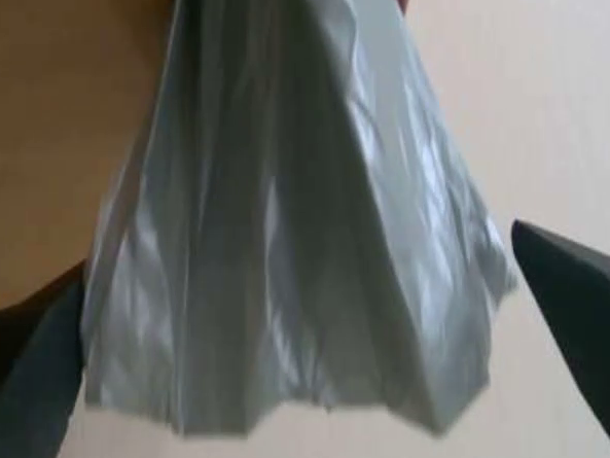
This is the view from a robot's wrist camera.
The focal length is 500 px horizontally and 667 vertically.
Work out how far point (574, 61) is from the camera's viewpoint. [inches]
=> Close to 16.2 inches.
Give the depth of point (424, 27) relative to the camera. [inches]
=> Looks like 16.3 inches.
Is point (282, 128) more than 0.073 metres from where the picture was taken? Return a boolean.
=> True
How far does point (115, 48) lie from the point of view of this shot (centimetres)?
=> About 12.2 centimetres from the camera.
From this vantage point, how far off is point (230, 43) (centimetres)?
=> The depth is 10.3 centimetres.
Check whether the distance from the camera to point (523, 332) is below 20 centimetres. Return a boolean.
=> False
